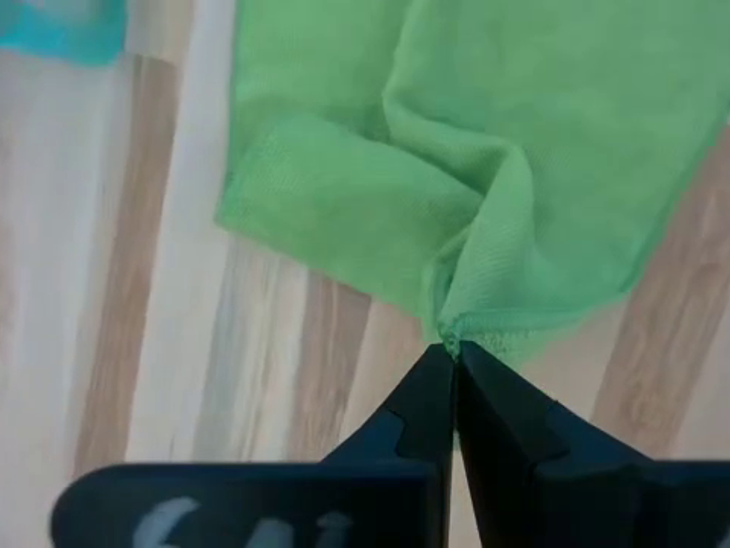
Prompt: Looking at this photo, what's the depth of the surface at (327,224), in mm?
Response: 264 mm

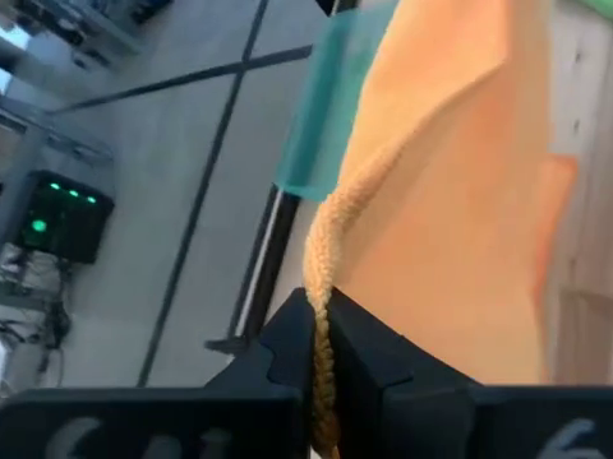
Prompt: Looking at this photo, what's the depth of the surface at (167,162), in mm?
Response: 2478 mm

